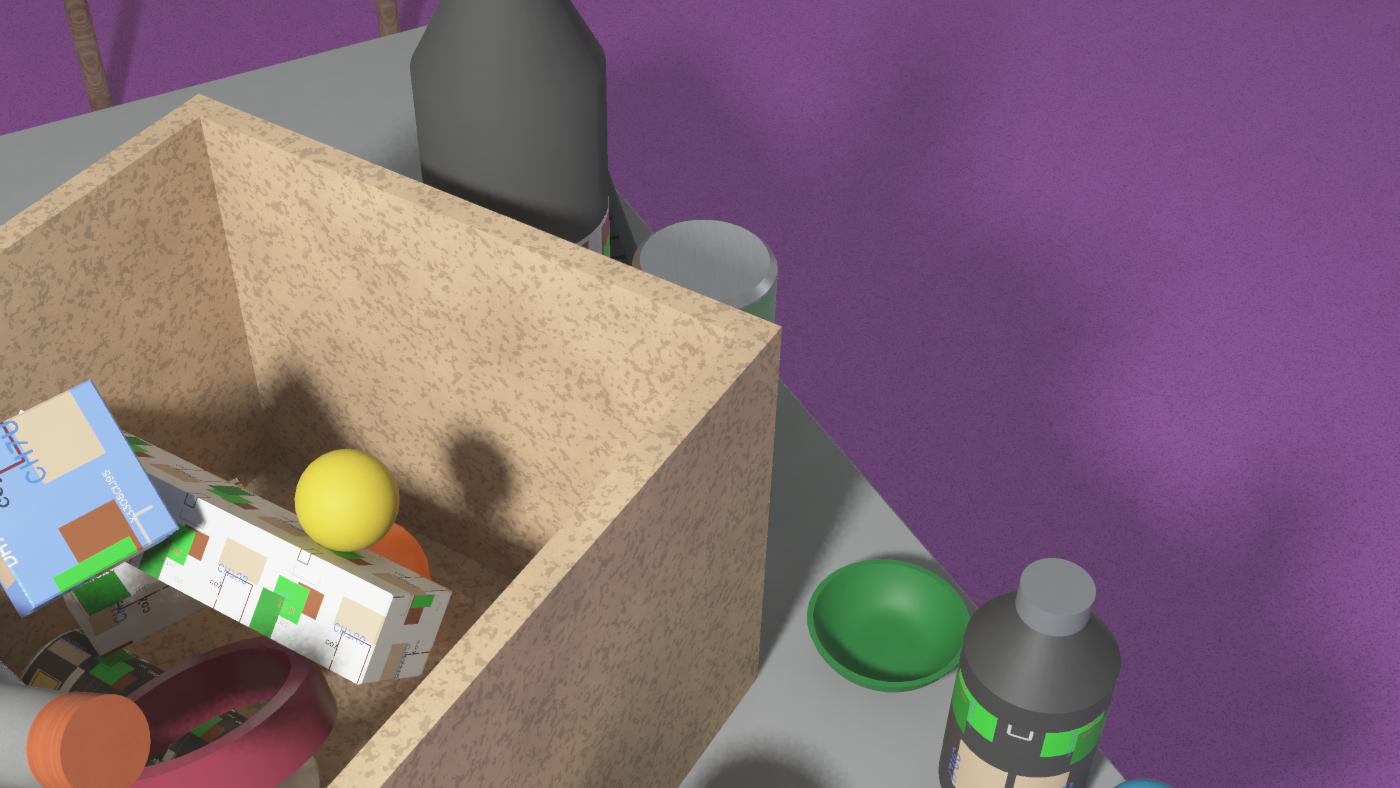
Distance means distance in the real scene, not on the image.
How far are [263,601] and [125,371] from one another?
0.181 m

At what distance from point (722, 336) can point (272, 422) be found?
12.56 inches

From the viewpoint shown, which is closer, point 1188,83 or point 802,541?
point 802,541

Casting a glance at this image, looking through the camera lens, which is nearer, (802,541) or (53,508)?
(53,508)

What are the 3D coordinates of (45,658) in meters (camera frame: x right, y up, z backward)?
(-0.284, -0.115, -0.742)

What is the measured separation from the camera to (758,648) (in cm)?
79.5

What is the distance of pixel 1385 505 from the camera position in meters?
1.775

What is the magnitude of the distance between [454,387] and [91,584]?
0.581 feet

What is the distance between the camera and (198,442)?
84.3 centimetres

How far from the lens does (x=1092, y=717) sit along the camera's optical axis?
0.699 m

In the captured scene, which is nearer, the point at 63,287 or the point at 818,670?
the point at 63,287

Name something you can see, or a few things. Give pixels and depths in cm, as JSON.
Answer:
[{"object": "box", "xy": [288, 576], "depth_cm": 64.7}]

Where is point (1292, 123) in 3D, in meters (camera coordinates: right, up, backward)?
(0.791, 0.361, -2.287)

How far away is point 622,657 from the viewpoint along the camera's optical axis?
643 mm

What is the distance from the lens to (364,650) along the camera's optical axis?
632 mm

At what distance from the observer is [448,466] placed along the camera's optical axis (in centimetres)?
81.9

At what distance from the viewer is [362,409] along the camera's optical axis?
2.721 ft

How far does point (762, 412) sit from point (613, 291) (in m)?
0.076
